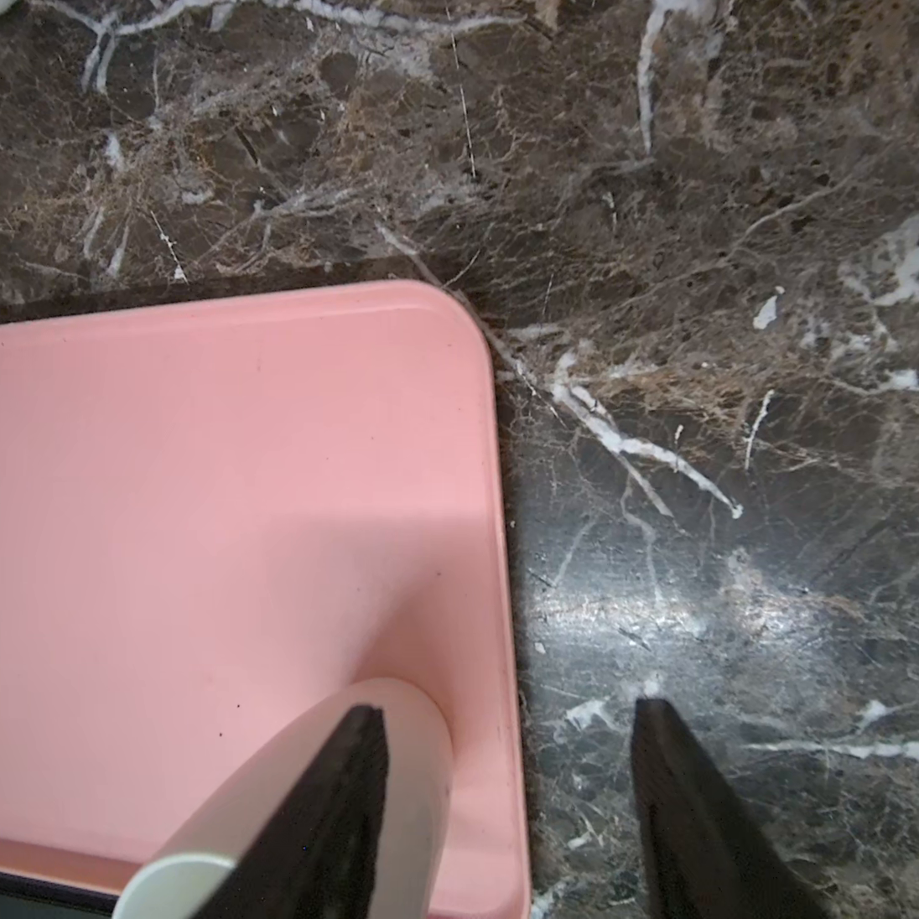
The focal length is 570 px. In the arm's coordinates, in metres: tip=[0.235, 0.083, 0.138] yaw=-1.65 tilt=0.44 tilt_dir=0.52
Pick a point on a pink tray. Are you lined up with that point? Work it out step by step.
Pink tray: at (161, 518)
Going straight down, the gripper lands at: (590, 514)
Gap right in the image ≈ -0.200 m
Gap up in the image ≈ -0.015 m
Image right, in the arm's axes = (cos(yaw), sin(yaw)) = (cos(-1.65), sin(-1.65)) = (-0.079, -0.997)
Image up, in the arm's axes = (-sin(yaw), cos(yaw)) = (0.997, -0.079)
Move = gap right × image right + gap up × image up = -0.200 × (-0.079, -0.997) + (-0.015) × (0.997, -0.079) = (0.001, 0.201) m
Goal = tip + move = (0.235, 0.083) + (0.001, 0.201) = (0.236, 0.284) m
Distance to move = √(0.001² + 0.201²) = 0.201 m
Lined up (within 0.02 m)? 0.201 ≥ 0.02, so no
